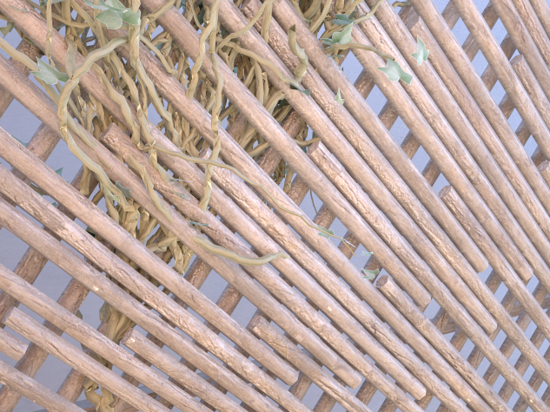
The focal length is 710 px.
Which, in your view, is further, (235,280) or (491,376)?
(491,376)

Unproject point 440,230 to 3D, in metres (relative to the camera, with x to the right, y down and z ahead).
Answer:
(0.34, 0.05, 1.57)

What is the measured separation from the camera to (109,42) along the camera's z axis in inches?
46.5

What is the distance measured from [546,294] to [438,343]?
552mm

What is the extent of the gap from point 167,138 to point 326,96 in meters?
0.31

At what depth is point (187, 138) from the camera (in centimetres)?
130

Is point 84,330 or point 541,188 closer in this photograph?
point 84,330

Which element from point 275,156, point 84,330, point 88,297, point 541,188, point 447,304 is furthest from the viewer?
point 88,297

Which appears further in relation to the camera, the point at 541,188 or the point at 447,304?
the point at 541,188

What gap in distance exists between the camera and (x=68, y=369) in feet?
8.37

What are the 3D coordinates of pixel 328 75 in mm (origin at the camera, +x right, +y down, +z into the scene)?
(97, -213, 1431)

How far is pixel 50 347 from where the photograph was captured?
1.14 m

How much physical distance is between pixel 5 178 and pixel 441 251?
87 centimetres

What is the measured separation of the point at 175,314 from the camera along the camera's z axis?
4.10 ft

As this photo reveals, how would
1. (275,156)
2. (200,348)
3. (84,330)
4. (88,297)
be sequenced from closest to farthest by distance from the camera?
(84,330) → (200,348) → (275,156) → (88,297)

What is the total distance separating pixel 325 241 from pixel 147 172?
0.36 meters

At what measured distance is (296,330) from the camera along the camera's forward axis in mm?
1375

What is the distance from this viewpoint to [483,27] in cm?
162

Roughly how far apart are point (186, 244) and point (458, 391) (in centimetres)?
74

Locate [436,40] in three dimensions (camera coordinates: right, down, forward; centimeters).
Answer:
(31, -30, 158)

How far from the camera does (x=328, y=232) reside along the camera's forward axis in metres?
1.18

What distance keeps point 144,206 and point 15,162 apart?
0.20 m

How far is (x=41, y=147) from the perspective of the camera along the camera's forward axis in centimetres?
122
